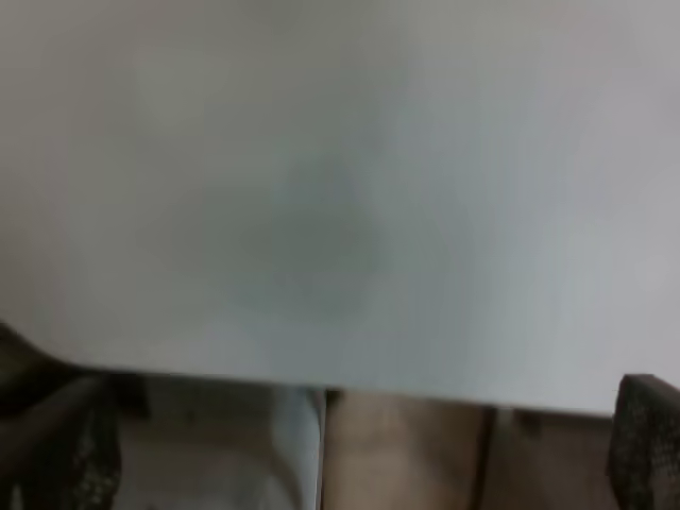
- Looking at this photo, what's the depth of the spot at <356, 106> (cm)? Return JSON.
- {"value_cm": 25.2}
- If I'm looking through this camera, how far away is the spot at <378, 28> (cm)? Return JSON.
- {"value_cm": 24.6}
- Depth to the spot at <499, 81>, please. Give it in cm. Return JSON.
- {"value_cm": 24.8}
- For this image, determine the depth of the spot at <377, 104>. Give it in cm. Return JSON.
- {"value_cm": 25.2}
- Where along the depth axis is the spot at <391, 335>, counting from the camera (cm)? Return JSON.
- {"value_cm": 27.5}
- Not the pixel distance, the real one: how far is the spot at <378, 28> from the spot at <165, 329> (cm)? Return JSON.
- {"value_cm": 15.2}
- What is the distance between the camera and the spot at <165, 329> (cm)? Return JSON.
- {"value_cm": 27.9}
